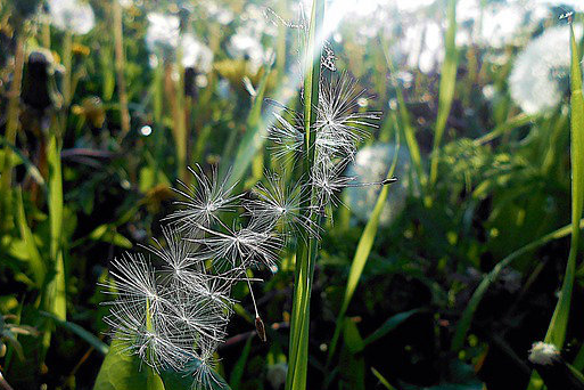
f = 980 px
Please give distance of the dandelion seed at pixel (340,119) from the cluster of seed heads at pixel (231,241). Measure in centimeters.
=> 2.8 cm
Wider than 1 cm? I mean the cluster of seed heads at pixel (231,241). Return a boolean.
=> True
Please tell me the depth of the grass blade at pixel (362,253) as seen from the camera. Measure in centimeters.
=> 23.2 cm
